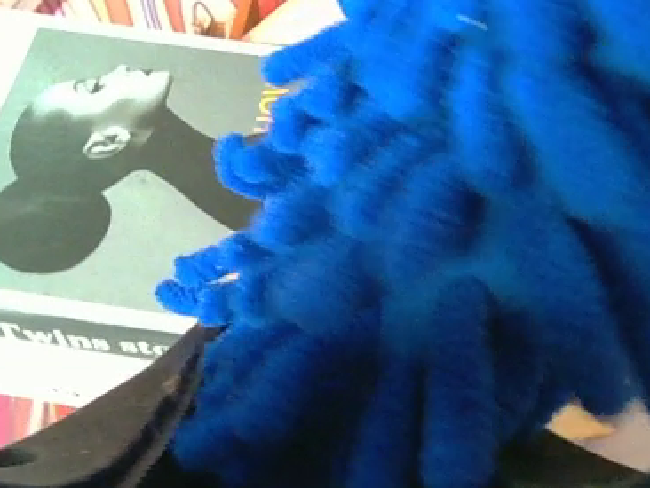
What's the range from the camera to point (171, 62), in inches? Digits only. 14.4
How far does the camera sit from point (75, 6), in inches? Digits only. 32.2
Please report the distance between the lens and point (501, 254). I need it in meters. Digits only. 0.084
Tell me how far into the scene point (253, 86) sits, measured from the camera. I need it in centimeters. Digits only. 36.0
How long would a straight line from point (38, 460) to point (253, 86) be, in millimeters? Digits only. 305
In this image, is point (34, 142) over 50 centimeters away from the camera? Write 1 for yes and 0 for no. 0
